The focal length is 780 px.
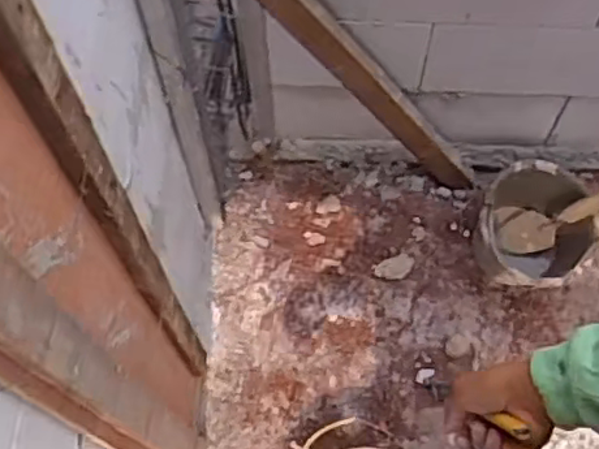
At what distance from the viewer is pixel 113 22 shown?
878mm

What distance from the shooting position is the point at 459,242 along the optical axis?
160.3 cm

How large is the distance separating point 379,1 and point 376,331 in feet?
2.07

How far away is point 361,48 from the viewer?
1333mm

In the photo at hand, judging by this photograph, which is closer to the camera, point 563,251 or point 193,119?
point 193,119

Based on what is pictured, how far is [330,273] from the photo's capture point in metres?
1.59

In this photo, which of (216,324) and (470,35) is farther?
(216,324)

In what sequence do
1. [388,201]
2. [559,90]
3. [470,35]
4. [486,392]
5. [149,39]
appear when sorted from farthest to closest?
1. [388,201]
2. [559,90]
3. [470,35]
4. [149,39]
5. [486,392]

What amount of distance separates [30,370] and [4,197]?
0.462 ft

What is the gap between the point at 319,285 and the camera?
1.58 meters

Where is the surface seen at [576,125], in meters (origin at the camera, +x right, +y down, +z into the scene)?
(0.548, -0.196, 1.546)

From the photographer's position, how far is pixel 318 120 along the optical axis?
1.60 m

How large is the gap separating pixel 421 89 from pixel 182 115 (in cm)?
49.2

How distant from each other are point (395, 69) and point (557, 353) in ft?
2.83

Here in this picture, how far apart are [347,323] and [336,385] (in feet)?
0.40

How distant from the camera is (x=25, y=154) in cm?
61.0

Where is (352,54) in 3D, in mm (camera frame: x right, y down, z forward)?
(90, -292, 1339)

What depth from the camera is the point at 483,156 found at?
1642mm

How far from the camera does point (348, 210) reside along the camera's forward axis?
5.414ft

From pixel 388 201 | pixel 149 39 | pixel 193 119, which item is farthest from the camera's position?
pixel 388 201

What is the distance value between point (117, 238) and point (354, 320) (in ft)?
2.48

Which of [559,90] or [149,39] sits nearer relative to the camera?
[149,39]

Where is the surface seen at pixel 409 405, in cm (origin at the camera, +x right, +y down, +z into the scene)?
(20.8, 34.2, 148.5)
